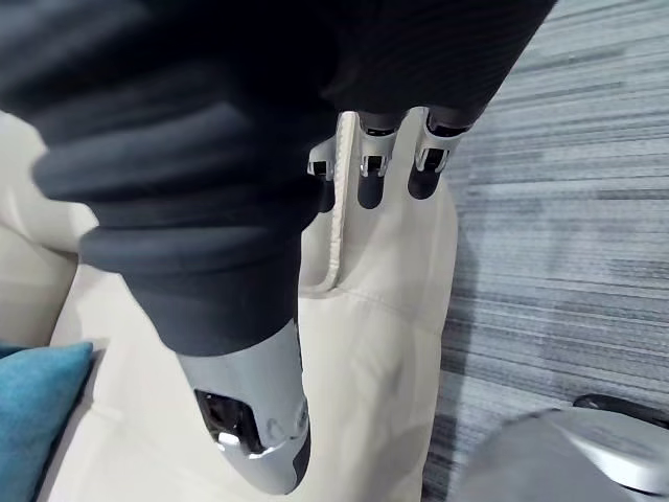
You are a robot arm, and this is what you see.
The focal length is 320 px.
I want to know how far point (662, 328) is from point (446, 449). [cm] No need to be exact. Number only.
35
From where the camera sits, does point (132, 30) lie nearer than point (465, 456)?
Yes
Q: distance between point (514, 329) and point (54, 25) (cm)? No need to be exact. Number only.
60
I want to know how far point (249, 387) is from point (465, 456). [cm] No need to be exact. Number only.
57
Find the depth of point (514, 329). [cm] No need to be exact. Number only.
51
